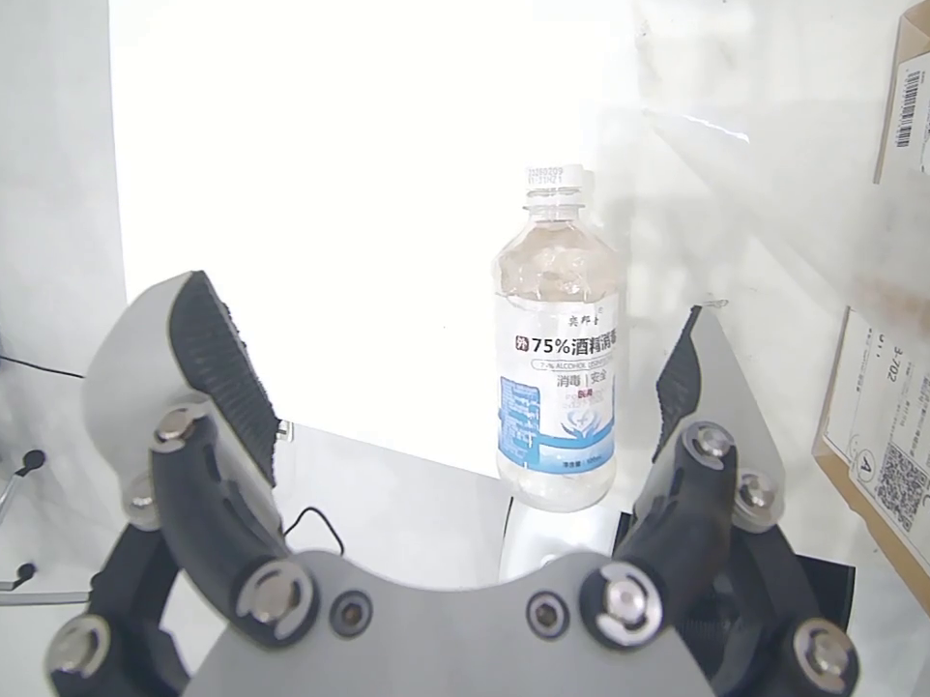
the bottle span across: 0.060m.
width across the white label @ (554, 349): 0.057m.
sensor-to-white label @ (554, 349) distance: 0.221m.
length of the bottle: 0.174m.
